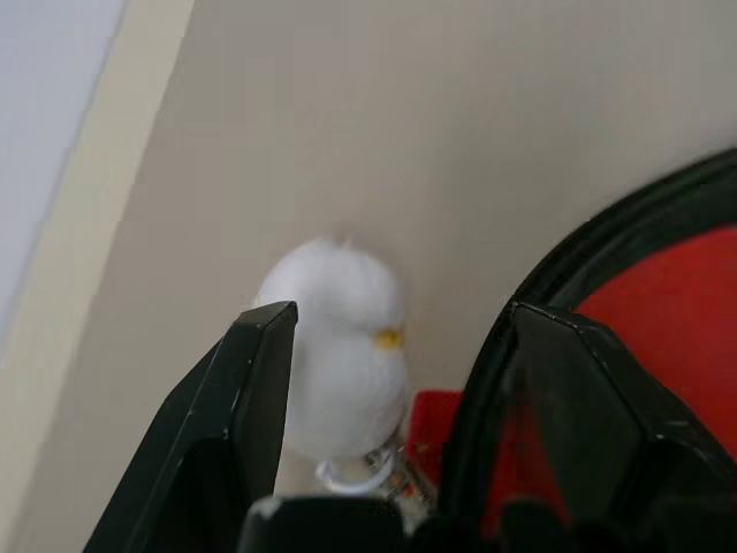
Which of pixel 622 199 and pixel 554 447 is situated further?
pixel 622 199

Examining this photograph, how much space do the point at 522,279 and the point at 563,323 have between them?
4.4 cm

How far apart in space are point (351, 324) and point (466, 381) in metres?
0.037

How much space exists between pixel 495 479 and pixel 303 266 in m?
0.081

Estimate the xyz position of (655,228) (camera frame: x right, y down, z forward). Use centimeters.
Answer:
(7.3, -1.3, 11.5)

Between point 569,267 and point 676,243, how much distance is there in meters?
0.025

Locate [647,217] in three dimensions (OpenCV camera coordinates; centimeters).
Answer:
(7.2, -1.6, 11.7)

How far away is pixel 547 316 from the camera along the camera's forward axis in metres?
0.100

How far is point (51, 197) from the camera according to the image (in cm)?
44.3

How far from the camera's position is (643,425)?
2.47 inches

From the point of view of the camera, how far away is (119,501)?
56 millimetres

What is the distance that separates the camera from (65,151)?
45.3cm

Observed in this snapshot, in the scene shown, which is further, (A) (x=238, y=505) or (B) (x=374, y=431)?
(B) (x=374, y=431)

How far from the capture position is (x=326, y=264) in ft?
0.461

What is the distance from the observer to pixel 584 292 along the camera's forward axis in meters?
0.121

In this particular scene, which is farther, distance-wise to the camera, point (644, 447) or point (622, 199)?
point (622, 199)

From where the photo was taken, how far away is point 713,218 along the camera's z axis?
4.27 inches

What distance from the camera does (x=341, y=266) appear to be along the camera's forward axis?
0.140 meters

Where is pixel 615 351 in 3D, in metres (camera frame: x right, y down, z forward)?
(0.041, 0.012, 0.075)
